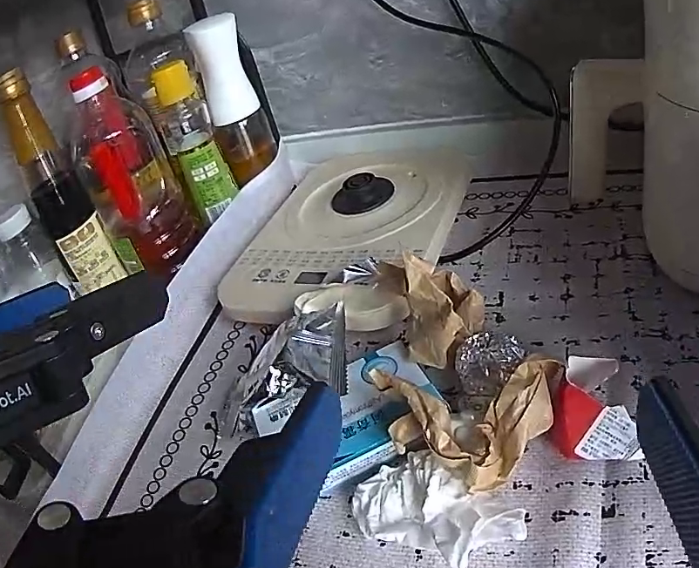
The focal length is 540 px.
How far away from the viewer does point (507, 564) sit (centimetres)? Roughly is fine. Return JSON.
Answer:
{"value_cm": 22}
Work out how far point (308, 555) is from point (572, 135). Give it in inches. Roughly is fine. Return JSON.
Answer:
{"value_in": 13}
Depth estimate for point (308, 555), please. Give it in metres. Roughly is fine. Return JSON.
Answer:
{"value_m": 0.26}
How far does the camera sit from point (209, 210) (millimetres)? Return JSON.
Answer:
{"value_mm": 509}
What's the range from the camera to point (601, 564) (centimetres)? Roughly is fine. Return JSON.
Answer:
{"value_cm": 21}
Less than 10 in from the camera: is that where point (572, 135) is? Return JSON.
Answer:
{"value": false}
